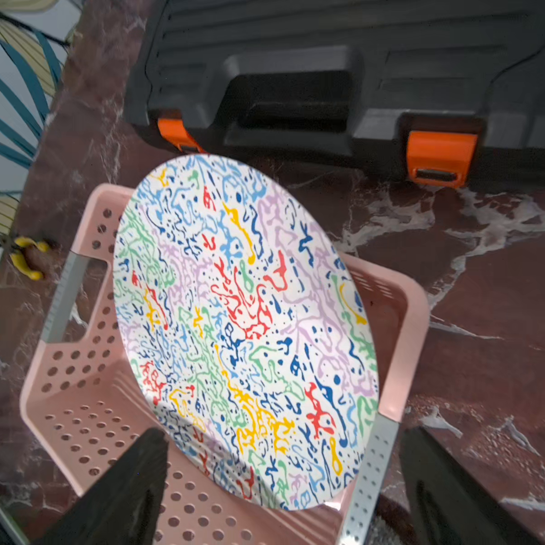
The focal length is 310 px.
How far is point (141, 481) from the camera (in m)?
0.08
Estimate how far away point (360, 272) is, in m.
0.17
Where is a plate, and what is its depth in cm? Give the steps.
Location: (245, 334)
Endpoints: (170, 161), (321, 502)
Span in pixels = √((321 − 170)² + (502 − 161)²) = 373 px
Actual span ≈ 24.2 cm
Distance = focal length × actual span / span in pixels = 310 × 24.2 / 373 = 20.1 cm
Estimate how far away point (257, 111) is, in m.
0.27
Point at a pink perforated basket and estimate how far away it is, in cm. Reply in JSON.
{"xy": [85, 411], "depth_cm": 30.0}
